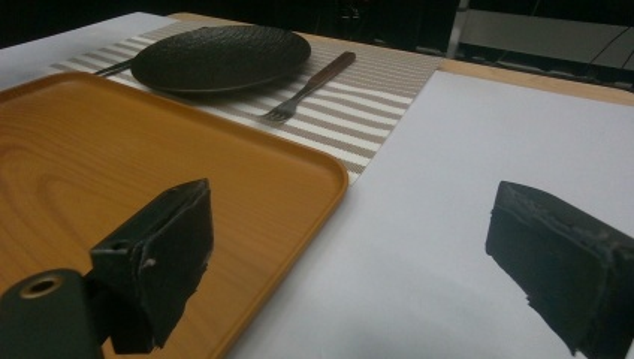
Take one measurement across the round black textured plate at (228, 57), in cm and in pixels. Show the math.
Physical size ≈ 20.4 cm
Edges: (131, 64), (308, 54)
Apparent size = √((308 − 131)² + (64 − 54)²) = 177 px
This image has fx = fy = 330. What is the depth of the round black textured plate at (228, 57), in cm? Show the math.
Depth = focal length × physical size ÷ apparent size = 330 × 20.4 ÷ 177 = 38.0 cm
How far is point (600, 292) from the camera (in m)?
0.060
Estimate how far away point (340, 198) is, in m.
0.217
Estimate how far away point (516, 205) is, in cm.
7.9
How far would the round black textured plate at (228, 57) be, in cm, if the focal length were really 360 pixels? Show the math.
Depth = focal length × physical size ÷ apparent size = 360 × 20.4 ÷ 177 = 41.5 cm
